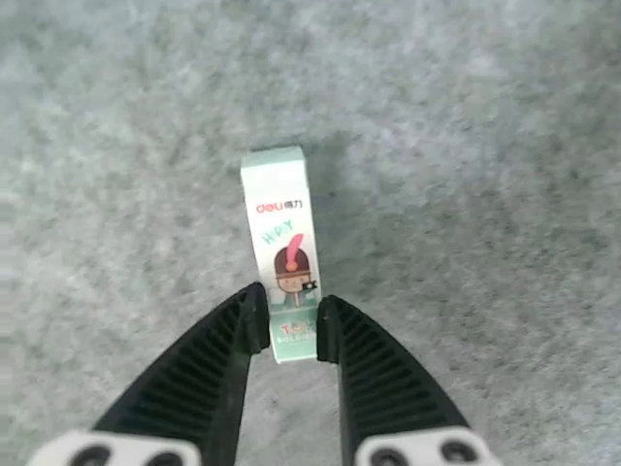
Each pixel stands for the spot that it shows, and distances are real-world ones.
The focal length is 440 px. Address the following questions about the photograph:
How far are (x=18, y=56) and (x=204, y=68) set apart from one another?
0.156ft

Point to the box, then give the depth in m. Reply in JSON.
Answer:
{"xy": [277, 223], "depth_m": 0.110}

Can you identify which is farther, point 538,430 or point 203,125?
point 538,430

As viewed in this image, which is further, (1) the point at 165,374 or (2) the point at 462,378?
(2) the point at 462,378

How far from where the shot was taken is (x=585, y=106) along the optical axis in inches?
4.70

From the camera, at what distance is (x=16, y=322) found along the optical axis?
0.452 feet

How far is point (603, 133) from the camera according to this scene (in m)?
0.122

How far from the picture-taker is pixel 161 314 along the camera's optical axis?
0.453 feet

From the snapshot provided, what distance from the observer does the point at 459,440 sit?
0.247 ft

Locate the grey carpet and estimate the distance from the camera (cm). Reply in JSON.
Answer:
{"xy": [485, 146], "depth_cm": 12.3}

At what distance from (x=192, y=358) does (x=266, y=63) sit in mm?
75

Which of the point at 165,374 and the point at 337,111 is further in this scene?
the point at 337,111

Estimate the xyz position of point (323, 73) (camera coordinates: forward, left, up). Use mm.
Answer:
(115, -1, 42)

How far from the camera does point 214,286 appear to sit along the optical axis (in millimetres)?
135

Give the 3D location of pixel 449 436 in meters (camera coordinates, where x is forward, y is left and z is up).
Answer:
(0.075, -0.022, -0.035)

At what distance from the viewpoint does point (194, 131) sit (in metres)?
0.119

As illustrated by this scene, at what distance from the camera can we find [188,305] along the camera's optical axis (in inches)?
5.40

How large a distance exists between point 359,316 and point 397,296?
27 millimetres

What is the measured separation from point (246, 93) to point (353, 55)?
30 millimetres
